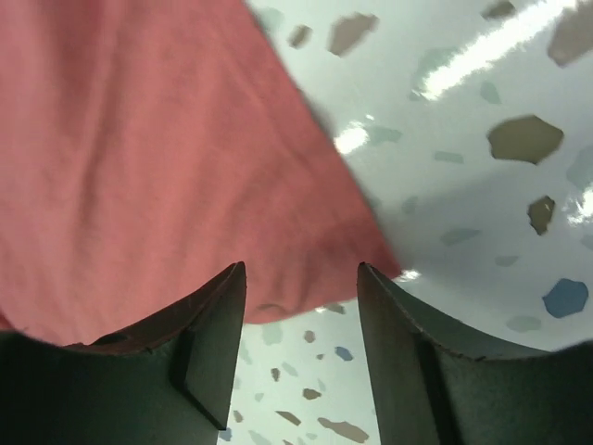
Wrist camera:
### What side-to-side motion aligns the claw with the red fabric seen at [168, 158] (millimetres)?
Left by 78 mm

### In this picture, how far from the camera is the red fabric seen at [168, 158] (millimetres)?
213 mm

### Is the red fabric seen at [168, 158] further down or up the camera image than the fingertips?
Up

